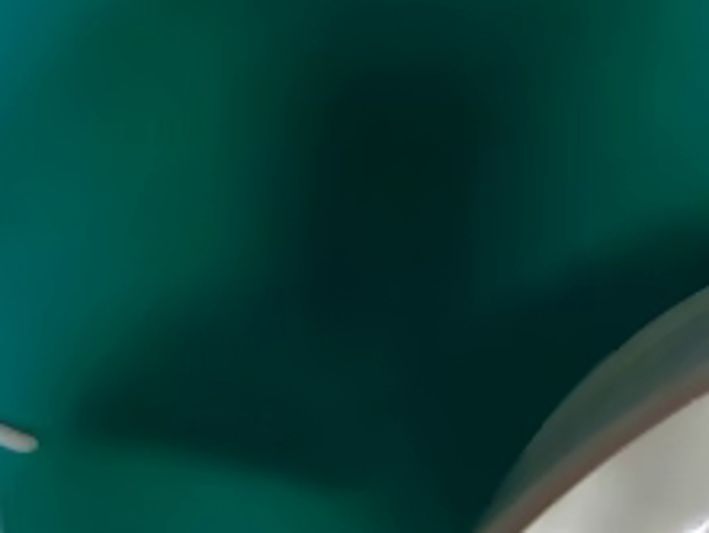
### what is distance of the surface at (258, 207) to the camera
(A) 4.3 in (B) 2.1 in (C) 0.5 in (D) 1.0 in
A

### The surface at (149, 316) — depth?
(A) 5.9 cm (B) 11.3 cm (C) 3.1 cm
B

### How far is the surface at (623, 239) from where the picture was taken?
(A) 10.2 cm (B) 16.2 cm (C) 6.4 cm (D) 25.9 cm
A

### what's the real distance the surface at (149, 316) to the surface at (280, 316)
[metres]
0.014 m

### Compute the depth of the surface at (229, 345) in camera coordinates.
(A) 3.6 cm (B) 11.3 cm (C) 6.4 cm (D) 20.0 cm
B

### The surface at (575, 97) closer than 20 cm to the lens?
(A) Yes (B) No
A

